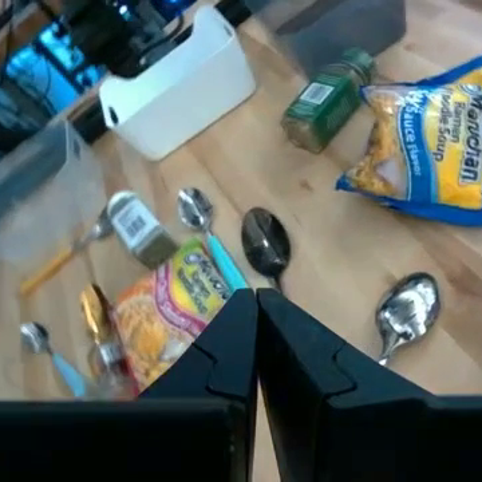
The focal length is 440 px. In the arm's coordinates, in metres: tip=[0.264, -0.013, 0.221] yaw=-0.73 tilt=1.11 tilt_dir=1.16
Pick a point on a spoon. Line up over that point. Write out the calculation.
Spoon: at (409, 307)
Spot straight below the gripper: (443, 465)
Gap right in the picture ≈ 0.008 m, ignoring height (the point only appears left of the landing spot because of the viewpoint)
Gap up in the picture ≈ 0.102 m
Picture right, in the arm's axes = (cos(yaw), sin(yaw)) = (cos(-0.73), sin(-0.73)) = (0.745, -0.667)
Picture up, in the arm's axes = (-sin(yaw), cos(yaw)) = (0.667, 0.745)
Move = gap right × picture right + gap up × picture up = 0.008 × (0.745, -0.667) + 0.102 × (0.667, 0.745) = (0.074, 0.071) m
New position = tip + move = (0.264, -0.013) + (0.074, 0.071) = (0.338, 0.058) m
Length of the move = √(0.074² + 0.071²) = 0.103 m
Lined up already (within 0.02 m)? 0.103 ≥ 0.02, so no
